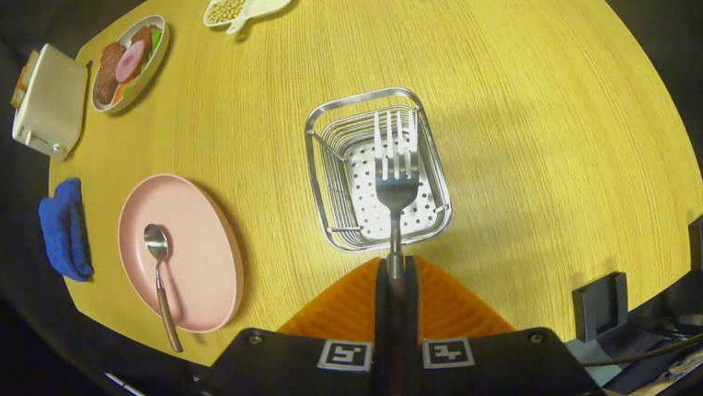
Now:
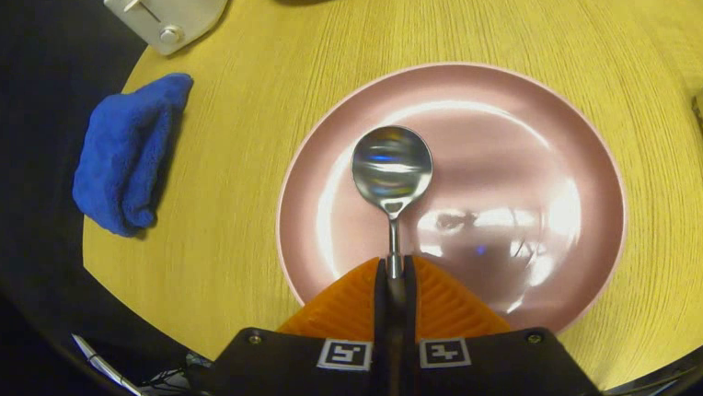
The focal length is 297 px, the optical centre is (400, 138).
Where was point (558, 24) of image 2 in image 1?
[235, 106]
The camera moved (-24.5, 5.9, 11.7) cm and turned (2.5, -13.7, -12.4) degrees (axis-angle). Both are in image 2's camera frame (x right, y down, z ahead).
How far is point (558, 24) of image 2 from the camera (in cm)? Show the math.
Match in image 1: (235, 106)
Lens distortion: too large to triangulate
Estimated depth ≈ 22.3 cm
